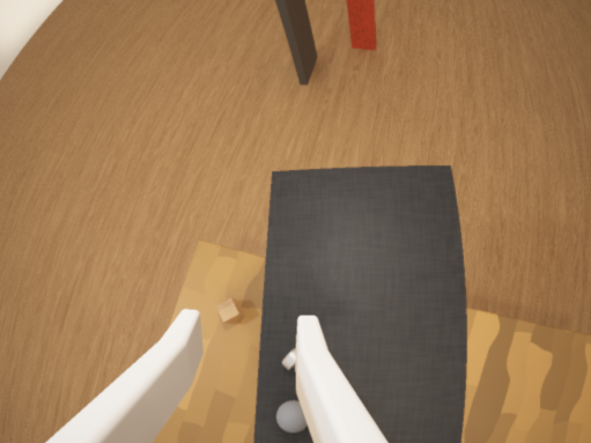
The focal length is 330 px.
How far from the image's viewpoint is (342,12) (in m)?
1.672

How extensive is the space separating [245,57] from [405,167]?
1.502 m

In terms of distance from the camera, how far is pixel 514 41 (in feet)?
4.599

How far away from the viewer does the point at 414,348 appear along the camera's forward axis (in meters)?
0.391

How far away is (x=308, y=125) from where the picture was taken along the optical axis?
1.412 m

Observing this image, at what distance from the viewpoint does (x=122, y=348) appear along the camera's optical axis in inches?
47.52

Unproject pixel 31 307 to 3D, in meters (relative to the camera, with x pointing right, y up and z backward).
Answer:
(-1.457, -0.463, -1.382)

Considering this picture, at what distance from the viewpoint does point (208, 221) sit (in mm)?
1337

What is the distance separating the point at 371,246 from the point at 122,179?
1483 mm

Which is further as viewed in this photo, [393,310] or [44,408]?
[44,408]

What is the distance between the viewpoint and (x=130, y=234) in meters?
1.397

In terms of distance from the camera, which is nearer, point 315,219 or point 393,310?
point 393,310

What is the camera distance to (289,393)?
0.399 metres

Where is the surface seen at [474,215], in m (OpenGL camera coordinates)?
(0.681, 0.027, -1.136)

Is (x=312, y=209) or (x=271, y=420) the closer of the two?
(x=271, y=420)

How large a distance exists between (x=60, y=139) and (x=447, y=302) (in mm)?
2363

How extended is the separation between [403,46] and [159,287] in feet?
5.382
